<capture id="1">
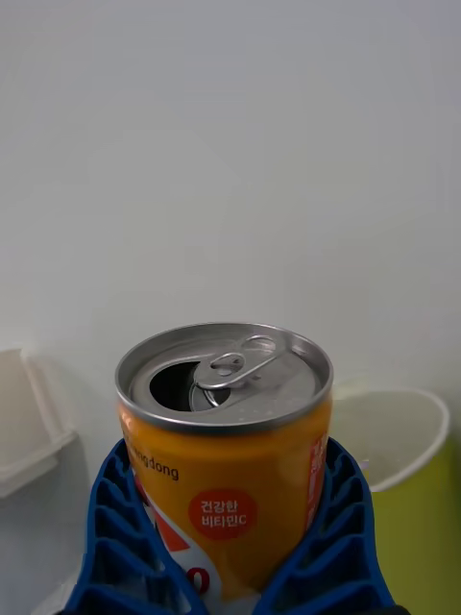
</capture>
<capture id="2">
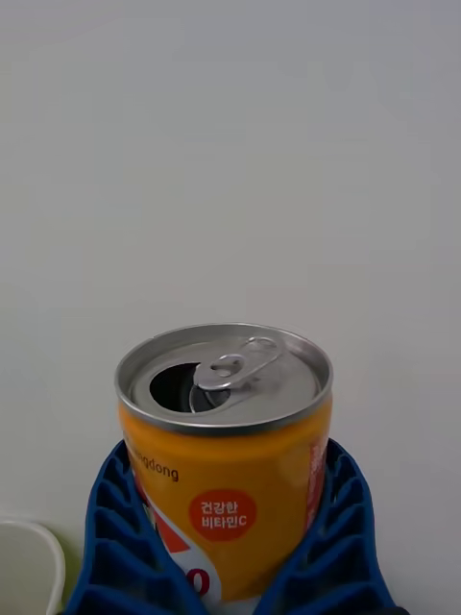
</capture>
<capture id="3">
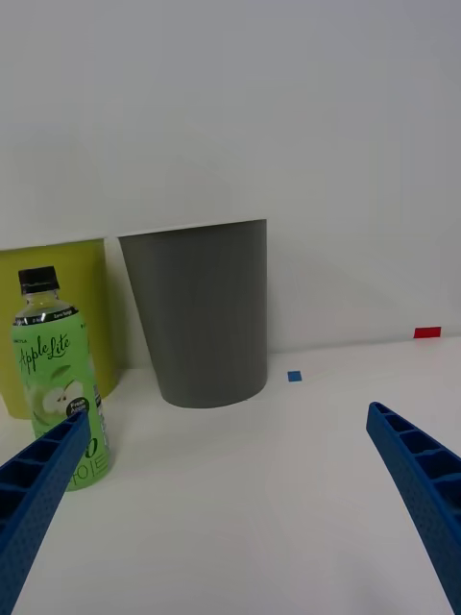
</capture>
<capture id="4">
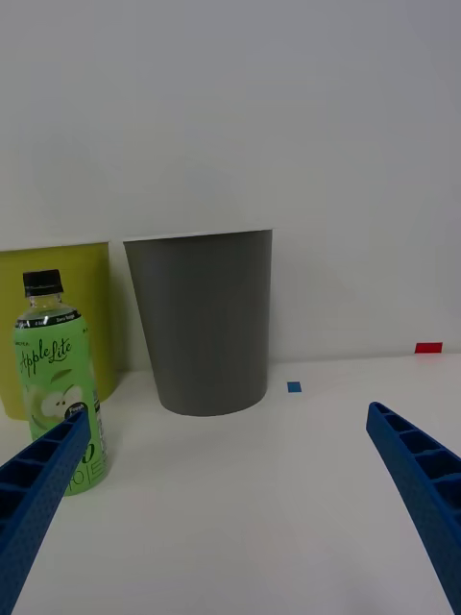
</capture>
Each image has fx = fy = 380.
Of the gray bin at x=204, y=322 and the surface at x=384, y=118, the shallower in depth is the gray bin at x=204, y=322.
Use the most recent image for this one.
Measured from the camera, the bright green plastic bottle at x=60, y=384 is 12.8 inches away.
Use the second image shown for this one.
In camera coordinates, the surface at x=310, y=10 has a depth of 6.2 inches.
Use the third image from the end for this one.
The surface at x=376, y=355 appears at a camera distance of 7.2 inches.
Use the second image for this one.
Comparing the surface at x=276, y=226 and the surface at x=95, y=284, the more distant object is the surface at x=95, y=284.
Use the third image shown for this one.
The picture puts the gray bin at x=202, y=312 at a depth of 17.7 inches.
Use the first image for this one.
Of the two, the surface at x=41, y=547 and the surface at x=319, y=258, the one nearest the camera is the surface at x=319, y=258.
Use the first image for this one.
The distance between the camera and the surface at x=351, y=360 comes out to 17.2 inches.
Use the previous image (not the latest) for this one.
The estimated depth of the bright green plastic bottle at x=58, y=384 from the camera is 12.9 inches.
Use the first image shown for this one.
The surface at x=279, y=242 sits 17.2 inches from the camera.
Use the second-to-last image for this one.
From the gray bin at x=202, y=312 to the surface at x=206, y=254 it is 2.8 inches.
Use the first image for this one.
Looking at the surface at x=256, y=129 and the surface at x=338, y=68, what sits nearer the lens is the surface at x=338, y=68.
